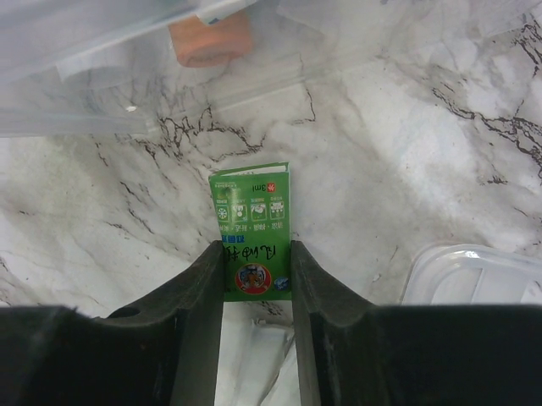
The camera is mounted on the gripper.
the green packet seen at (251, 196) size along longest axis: 57 millimetres
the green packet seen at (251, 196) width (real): 28 millimetres
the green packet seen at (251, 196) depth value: 134 millimetres
